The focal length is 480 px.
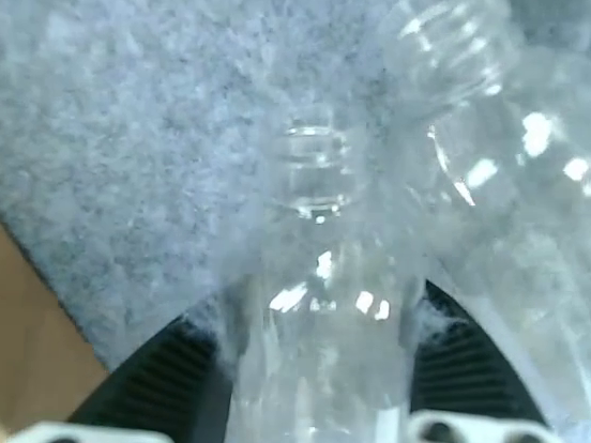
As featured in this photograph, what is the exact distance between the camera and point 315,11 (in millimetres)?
96

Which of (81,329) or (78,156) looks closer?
(78,156)

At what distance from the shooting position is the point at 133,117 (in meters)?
0.10

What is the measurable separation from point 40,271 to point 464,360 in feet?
0.34

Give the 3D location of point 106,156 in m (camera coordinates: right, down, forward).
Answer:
(-0.043, -0.015, 0.109)

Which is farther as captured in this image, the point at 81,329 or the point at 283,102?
the point at 81,329

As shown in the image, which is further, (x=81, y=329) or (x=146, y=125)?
(x=81, y=329)

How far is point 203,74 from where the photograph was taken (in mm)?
99

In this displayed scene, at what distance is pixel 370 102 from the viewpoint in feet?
0.36

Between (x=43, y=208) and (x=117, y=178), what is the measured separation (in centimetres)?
2.0

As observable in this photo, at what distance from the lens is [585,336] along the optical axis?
162mm

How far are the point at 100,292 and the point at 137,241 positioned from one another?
0.02m

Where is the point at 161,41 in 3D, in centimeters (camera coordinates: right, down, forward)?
(-2.6, -3.5, 9.4)

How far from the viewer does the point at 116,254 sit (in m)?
0.12

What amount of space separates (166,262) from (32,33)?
0.202 feet

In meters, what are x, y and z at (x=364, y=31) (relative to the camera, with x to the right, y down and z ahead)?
(0.014, -0.039, 0.100)

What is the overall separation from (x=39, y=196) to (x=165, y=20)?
5.3 cm

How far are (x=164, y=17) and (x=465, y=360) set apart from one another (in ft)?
0.29

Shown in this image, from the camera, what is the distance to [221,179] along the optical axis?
116 millimetres

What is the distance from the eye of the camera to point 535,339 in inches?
6.32

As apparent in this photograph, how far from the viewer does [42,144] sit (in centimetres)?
10.6
